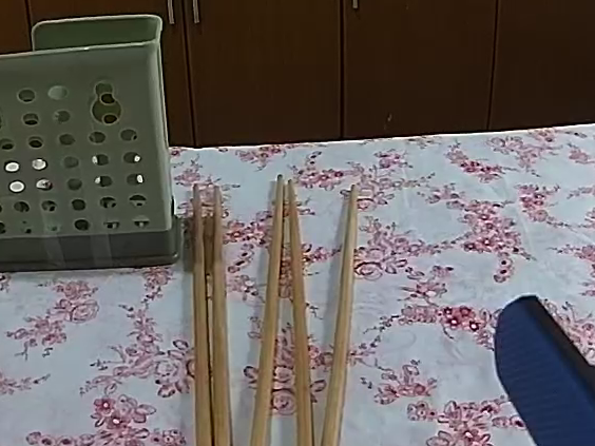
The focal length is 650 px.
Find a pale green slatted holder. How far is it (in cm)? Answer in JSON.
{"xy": [59, 132], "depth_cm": 35.9}
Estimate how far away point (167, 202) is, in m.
0.389
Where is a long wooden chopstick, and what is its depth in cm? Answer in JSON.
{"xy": [293, 223], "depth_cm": 43.0}
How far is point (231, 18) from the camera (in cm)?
154.0
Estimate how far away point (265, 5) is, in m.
1.534
